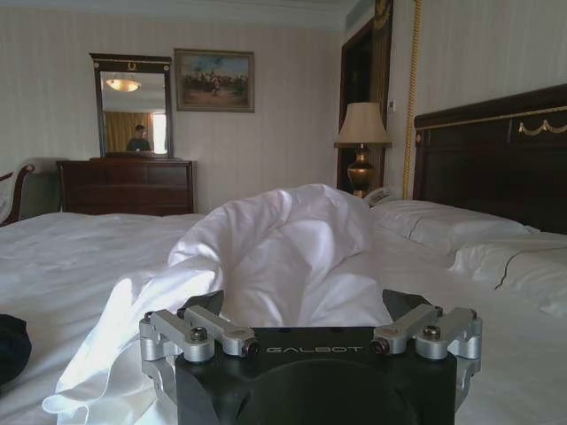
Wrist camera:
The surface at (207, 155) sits 3.70 m from the camera.
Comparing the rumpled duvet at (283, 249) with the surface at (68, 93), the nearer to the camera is the rumpled duvet at (283, 249).
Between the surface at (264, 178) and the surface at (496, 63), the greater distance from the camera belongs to the surface at (264, 178).
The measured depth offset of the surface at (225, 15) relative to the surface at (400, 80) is 1.00 m.
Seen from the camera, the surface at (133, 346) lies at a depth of 0.25 m.
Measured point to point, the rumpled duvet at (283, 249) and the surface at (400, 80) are 2.37 m apart.
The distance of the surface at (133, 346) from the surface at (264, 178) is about 3.63 m.
